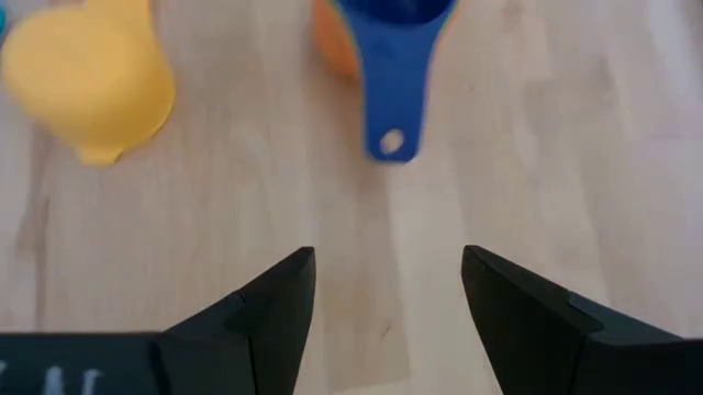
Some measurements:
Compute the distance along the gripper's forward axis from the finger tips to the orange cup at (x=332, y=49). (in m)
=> 0.129 metres
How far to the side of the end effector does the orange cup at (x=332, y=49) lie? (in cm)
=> Left 2.2 centimetres
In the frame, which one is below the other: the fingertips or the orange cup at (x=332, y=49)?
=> The fingertips
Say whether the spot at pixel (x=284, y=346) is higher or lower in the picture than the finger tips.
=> Lower
